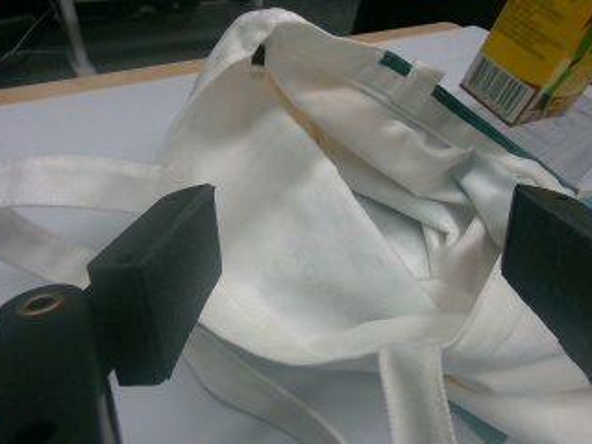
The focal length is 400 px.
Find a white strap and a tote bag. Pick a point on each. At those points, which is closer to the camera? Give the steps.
White strap: pixel (411, 365), depth ~ 13.5 cm
Tote bag: pixel (365, 176), depth ~ 31.5 cm
Depths: 13.5 < 31.5
Closer: white strap
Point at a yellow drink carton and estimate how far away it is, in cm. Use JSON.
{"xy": [554, 41], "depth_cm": 19.2}
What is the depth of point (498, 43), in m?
0.21
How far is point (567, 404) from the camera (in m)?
0.21
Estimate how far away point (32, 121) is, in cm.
33.7
